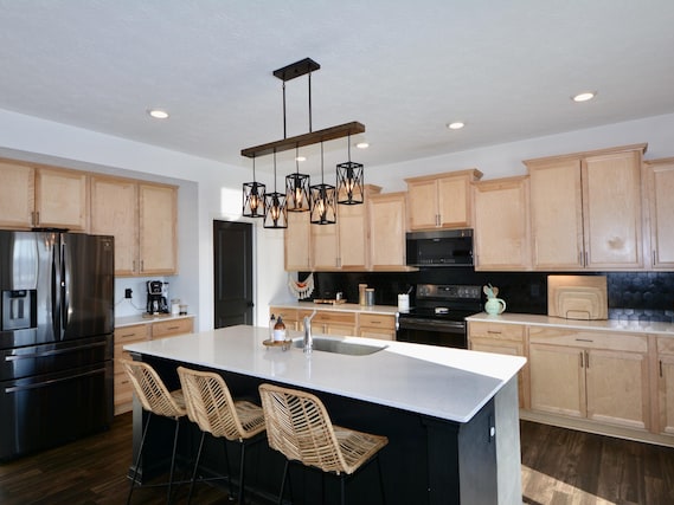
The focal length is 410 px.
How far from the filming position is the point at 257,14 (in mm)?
1986

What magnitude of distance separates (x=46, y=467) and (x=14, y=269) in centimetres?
147

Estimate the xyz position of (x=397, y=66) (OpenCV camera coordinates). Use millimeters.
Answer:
(374, -1148, 2543)

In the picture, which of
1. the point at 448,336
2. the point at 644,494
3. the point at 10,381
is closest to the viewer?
the point at 644,494

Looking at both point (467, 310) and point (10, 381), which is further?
point (467, 310)

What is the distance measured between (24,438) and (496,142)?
486 centimetres

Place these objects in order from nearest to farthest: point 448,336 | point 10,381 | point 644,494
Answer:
point 644,494
point 10,381
point 448,336

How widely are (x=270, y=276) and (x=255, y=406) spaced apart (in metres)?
3.23

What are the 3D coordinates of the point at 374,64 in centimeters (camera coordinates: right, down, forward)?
(23, -114, 251)

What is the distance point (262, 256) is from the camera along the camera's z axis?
17.9ft

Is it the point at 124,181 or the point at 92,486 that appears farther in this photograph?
the point at 124,181

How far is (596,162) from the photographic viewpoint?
11.5 ft

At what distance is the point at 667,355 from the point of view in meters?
3.05

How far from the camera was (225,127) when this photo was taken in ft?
11.8

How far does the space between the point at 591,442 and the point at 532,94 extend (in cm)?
272

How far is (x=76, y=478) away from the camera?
284cm

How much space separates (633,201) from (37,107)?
15.5 feet

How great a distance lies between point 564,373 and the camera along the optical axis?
3.45m

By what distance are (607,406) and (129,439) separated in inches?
154

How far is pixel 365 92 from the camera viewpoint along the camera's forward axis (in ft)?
9.59

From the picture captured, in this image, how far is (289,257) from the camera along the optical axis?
5.69 metres

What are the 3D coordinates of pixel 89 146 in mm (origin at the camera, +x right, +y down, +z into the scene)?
(-2188, -943, 3672)

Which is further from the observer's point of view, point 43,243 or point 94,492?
point 43,243
